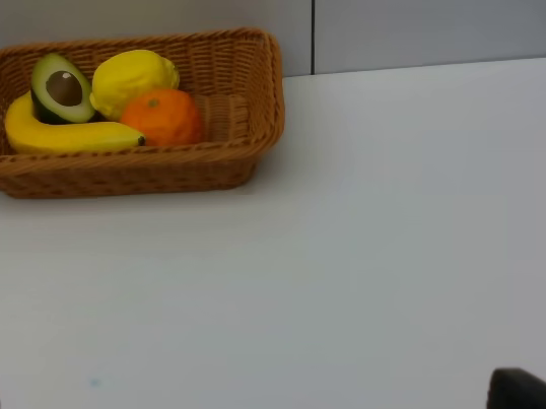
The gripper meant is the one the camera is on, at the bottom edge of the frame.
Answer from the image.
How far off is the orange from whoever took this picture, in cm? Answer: 53 cm.
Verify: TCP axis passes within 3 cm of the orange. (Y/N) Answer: N
